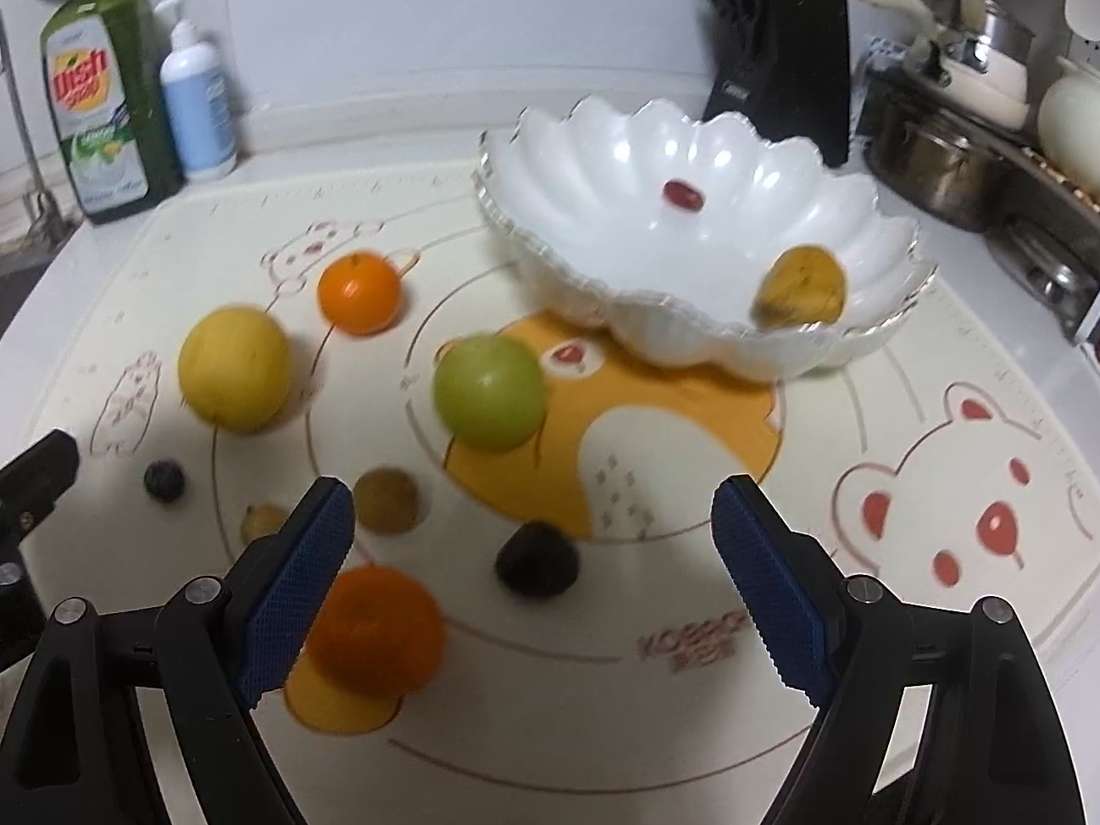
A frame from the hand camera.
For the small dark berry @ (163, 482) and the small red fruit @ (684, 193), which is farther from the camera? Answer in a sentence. Between the small dark berry @ (163, 482) and the small red fruit @ (684, 193), the one lying at greater depth is the small red fruit.
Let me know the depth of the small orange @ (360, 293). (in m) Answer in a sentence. The camera sees the small orange @ (360, 293) at a depth of 0.253 m.
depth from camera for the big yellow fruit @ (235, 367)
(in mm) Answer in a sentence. The big yellow fruit @ (235, 367) lies at roughly 189 mm from the camera.
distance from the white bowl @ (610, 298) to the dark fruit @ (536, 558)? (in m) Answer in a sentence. The 3D distance between the white bowl @ (610, 298) and the dark fruit @ (536, 558) comes to 0.103 m.
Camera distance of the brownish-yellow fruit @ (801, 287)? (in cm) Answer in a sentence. The range from the camera to the brownish-yellow fruit @ (801, 287) is 25.7 cm.
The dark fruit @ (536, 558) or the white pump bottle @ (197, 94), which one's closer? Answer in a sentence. Of the white pump bottle @ (197, 94) and the dark fruit @ (536, 558), the one in front from the camera's view is the dark fruit.
